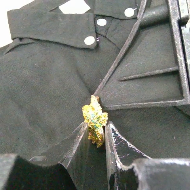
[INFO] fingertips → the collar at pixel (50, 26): 13.1 cm
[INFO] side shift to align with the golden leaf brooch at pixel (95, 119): 0.1 cm to the left
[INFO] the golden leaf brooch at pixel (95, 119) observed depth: 14.1 cm
